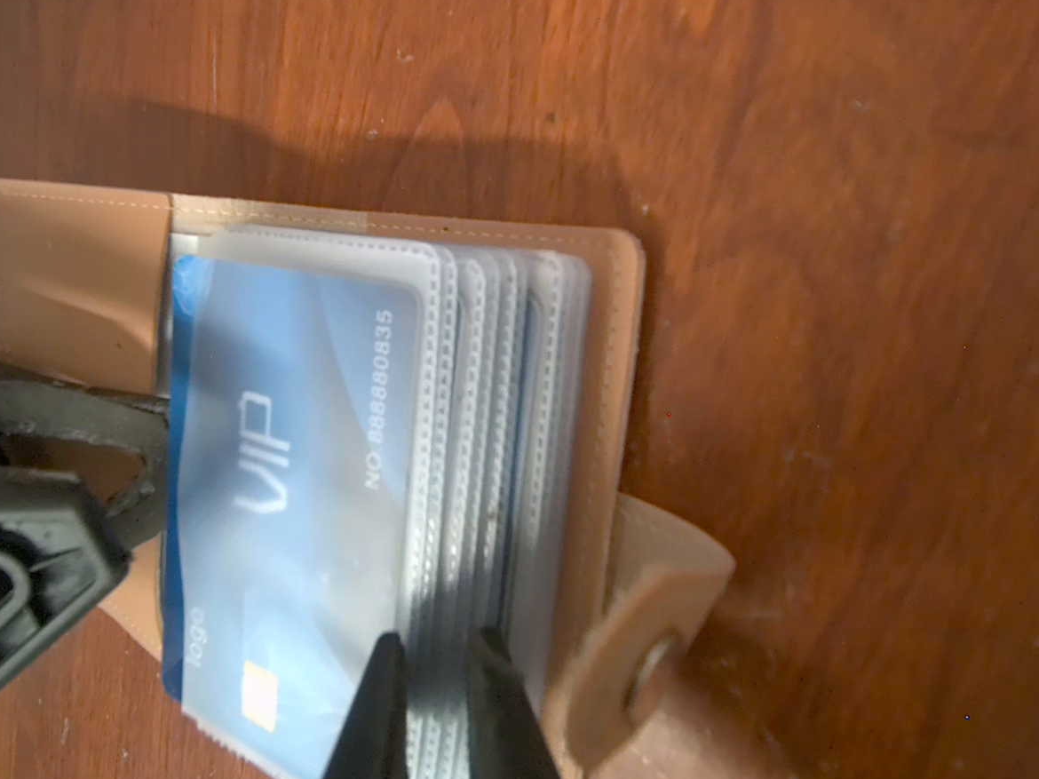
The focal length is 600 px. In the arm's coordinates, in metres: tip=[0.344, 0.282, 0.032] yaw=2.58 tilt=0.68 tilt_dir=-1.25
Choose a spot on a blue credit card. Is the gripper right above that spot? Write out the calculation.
Blue credit card: pixel (291, 345)
Going straight down, the gripper lands at: (448, 669)
Error right in the picture ≈ -0.025 m
Error up in the picture ≈ 0.048 m
Picture right, in the arm's axes = (cos(yaw), sin(yaw)) = (cos(2.58), sin(2.58)) = (-0.846, 0.533)
Picture up, in the arm's axes = (-sin(yaw), cos(yaw)) = (-0.533, -0.846)
Move = error right * picture right + error up * picture up = -0.025 * (-0.846, 0.533) + 0.048 * (-0.533, -0.846) = (-0.004, -0.054) m
Goal = tip + move = (0.344, 0.282) + (-0.004, -0.054) = (0.340, 0.228) m
Length of the move = sqrt((-0.004)^2 + (-0.054)^2) = 0.054 m
Lined up (within 0.02 m)? 0.054 >= 0.02, so no
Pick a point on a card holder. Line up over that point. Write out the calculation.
Card holder: pixel (78, 242)
Going straight down, the gripper lands at: (448, 669)
Error right in the picture ≈ -0.109 m
Error up in the picture ≈ 0.067 m
Picture right, in the arm's axes = (cos(yaw), sin(yaw)) = (cos(2.58), sin(2.58)) = (-0.846, 0.533)
Picture up, in the arm's axes = (-sin(yaw), cos(yaw)) = (-0.533, -0.846)
Move = error right * picture right + error up * picture up = -0.109 * (-0.846, 0.533) + 0.067 * (-0.533, -0.846) = (0.057, -0.115) m
Goal = tip + move = (0.344, 0.282) + (0.057, -0.115) = (0.401, 0.167) m
Length of the move = sqrt(0.057^2 + (-0.115)^2) = 0.128 m
Lined up before the move (within 0.02 m)? 0.128 >= 0.02, so no
